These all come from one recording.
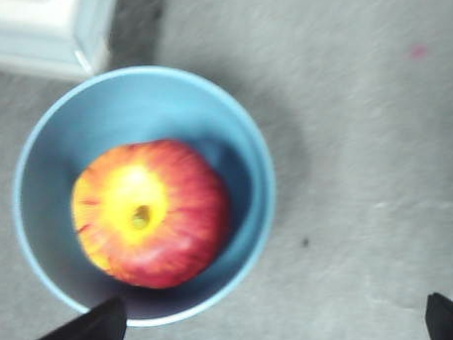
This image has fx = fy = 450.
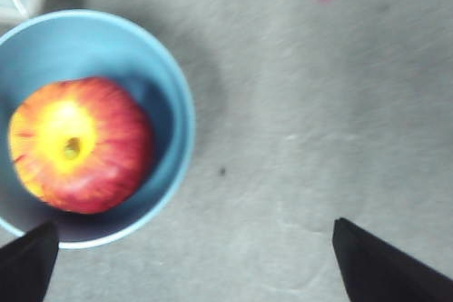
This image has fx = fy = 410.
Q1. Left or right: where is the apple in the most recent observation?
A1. left

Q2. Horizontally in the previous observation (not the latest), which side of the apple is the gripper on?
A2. right

